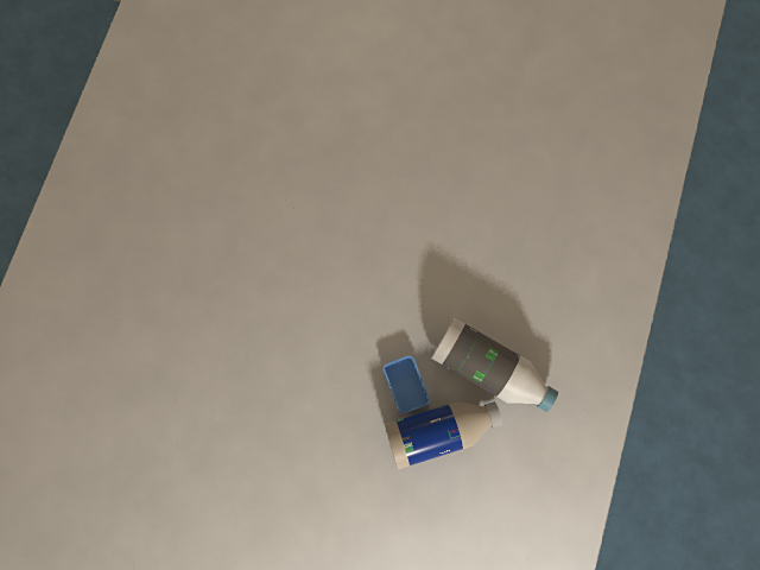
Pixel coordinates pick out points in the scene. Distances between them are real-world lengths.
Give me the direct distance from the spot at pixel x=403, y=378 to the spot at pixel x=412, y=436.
Roughly 0.091 m
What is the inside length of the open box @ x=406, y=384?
Roughly 0.062 m
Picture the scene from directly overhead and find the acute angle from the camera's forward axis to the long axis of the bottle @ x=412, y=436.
Roughly 71 degrees
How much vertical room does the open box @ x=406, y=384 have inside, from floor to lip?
Roughly 0.017 m
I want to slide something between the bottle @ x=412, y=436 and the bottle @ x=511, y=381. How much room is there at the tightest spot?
Roughly 0.007 m
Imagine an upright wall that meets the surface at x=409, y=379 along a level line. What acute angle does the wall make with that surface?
Roughly 90 degrees
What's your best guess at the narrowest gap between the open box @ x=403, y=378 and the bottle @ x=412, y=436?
Roughly 0.006 m
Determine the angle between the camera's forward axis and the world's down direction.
Roughly 11 degrees
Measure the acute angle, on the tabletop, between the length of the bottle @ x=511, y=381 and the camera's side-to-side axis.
Roughly 31 degrees
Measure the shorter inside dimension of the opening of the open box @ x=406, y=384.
Roughly 0.038 m
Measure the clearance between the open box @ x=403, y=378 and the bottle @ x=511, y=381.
Roughly 0.021 m
